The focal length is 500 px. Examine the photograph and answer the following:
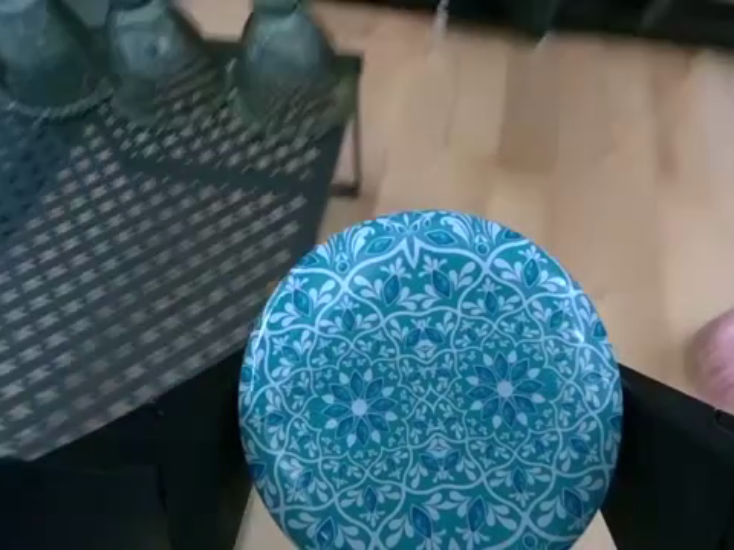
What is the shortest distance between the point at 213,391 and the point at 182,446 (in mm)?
14

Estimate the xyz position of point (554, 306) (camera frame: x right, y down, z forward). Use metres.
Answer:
(0.031, 0.005, 0.082)

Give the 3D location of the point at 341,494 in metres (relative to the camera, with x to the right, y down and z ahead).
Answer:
(-0.004, 0.035, 0.078)

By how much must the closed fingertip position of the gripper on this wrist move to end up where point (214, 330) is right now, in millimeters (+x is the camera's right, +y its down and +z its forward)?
(-78, 5, 109)

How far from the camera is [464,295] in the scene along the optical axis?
3.24 inches

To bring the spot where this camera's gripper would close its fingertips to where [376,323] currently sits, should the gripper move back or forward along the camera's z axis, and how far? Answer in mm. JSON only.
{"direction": "back", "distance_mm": 27}

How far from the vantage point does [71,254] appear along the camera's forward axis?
237 mm

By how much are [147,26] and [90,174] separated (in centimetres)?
8.1

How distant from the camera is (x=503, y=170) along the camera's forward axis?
1.443 ft

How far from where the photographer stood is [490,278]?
83 mm

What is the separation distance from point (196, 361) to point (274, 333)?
14.2 centimetres

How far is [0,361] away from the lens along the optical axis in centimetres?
21.0

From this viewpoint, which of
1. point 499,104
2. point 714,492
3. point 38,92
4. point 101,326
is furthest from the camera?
point 499,104

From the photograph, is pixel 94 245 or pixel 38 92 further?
pixel 38 92

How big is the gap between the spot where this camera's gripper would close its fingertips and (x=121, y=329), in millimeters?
162

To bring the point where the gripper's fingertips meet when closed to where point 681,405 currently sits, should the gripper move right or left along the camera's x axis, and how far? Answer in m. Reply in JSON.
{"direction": "right", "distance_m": 0.038}

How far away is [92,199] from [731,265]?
0.456 m

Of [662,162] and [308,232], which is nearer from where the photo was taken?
[308,232]

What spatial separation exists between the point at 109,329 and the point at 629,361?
33.4cm

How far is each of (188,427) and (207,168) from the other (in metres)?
0.220

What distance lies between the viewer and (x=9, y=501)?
0.038 metres

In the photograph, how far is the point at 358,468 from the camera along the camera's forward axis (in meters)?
0.079

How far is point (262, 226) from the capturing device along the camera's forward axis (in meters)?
0.246

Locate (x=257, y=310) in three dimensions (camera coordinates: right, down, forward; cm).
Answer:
(-4.9, 1.6, 22.3)

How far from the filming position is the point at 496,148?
1.484ft

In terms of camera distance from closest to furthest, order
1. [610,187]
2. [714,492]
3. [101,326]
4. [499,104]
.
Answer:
1. [714,492]
2. [101,326]
3. [610,187]
4. [499,104]
